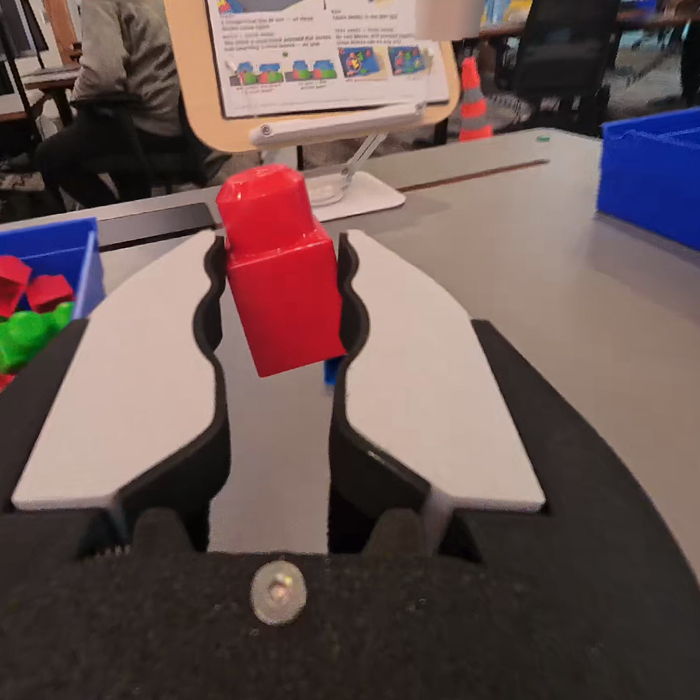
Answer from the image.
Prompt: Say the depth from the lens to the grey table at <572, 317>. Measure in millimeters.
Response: 423 millimeters

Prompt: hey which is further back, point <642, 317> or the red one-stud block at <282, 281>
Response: point <642, 317>

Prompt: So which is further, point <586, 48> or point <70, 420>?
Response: point <586, 48>

